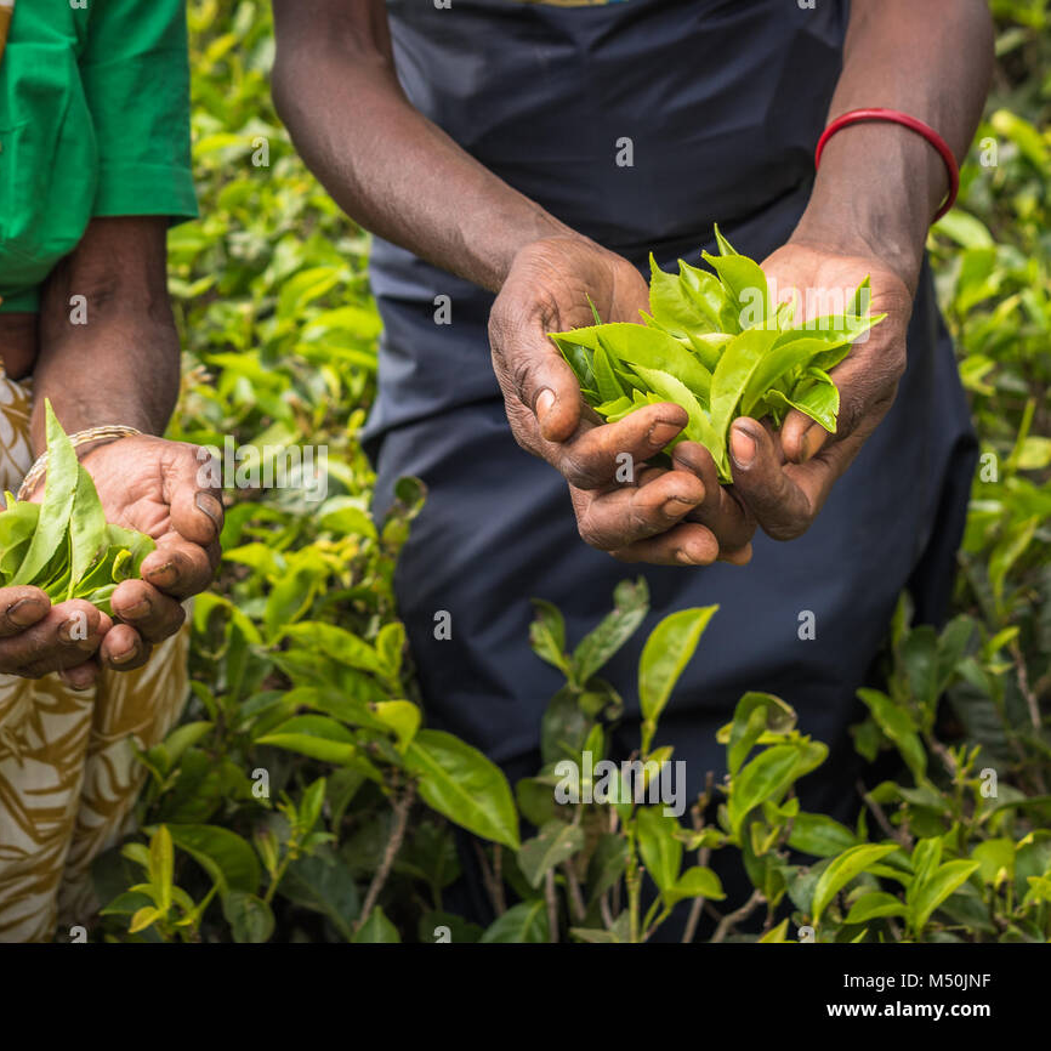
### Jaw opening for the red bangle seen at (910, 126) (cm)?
My estimate is 6.4 centimetres.

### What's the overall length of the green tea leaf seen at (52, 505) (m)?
My estimate is 0.079 metres.

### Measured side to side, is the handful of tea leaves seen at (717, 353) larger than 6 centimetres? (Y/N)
Y

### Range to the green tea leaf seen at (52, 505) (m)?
1.010 metres or so.

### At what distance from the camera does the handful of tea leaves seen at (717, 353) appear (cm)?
It's roughly 98.3 centimetres from the lens.

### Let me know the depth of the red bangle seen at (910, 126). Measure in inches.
Roughly 44.4 inches.

